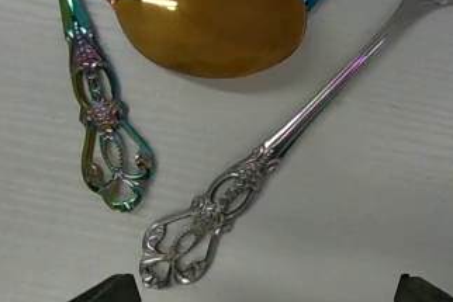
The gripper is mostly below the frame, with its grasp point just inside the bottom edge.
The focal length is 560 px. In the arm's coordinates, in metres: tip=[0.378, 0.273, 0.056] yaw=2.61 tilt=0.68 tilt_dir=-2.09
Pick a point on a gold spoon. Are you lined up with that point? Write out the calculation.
Gold spoon: pixel (213, 7)
Going straight down, the gripper lands at: (267, 244)
Error right in the image ≈ -0.015 m
Error up in the image ≈ 0.077 m
Image right, in the arm's axes = (cos(yaw), sin(yaw)) = (cos(2.61), sin(2.61)) = (-0.862, 0.507)
Image up, in the arm's axes = (-sin(yaw), cos(yaw)) = (-0.507, -0.862)
Move = error right × image right + error up × image up = -0.015 × (-0.862, 0.507) + 0.077 × (-0.507, -0.862) = (-0.026, -0.074) m
New position = tip + move = (0.378, 0.273) + (-0.026, -0.074) = (0.352, 0.199) m
Length of the move = √((-0.026)² + (-0.074)²) = 0.078 m
Lined up (within 0.02 m)? 0.078 ≥ 0.02, so no
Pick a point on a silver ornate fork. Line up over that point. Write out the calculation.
Silver ornate fork: pixel (296, 129)
Going straight down, the gripper lands at: (267, 244)
Error right in the image ≈ 0.010 m
Error up in the image ≈ 0.041 m
Image right, in the arm's axes = (cos(yaw), sin(yaw)) = (cos(2.61), sin(2.61)) = (-0.862, 0.507)
Image up, in the arm's axes = (-sin(yaw), cos(yaw)) = (-0.507, -0.862)
Move = error right × image right + error up × image up = 0.010 × (-0.862, 0.507) + 0.041 × (-0.507, -0.862) = (-0.029, -0.030) m
New position = tip + move = (0.378, 0.273) + (-0.029, -0.030) = (0.349, 0.243) m
Length of the move = √((-0.029)² + (-0.030)²) = 0.042 m
Lined up before moving (within 0.02 m)? 0.042 ≥ 0.02, so no
